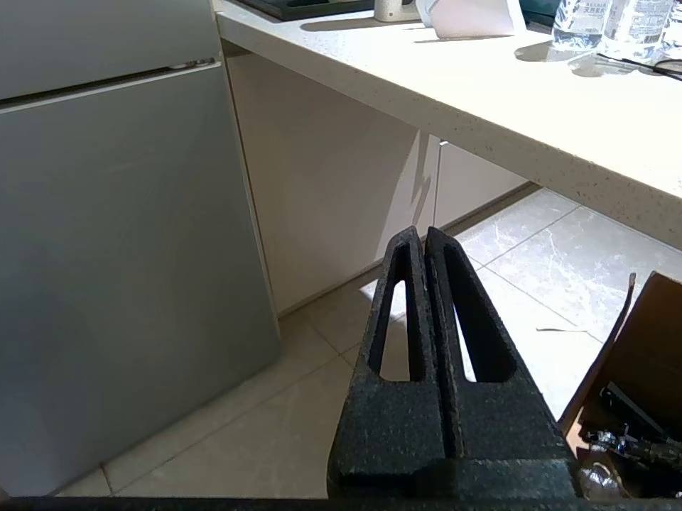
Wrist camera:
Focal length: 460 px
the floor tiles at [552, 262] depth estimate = 59.3 in
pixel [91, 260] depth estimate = 32.3 in
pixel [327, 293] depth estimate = 57.1 in
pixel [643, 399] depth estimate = 39.0 in
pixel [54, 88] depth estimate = 26.1 in
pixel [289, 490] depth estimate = 38.5 in
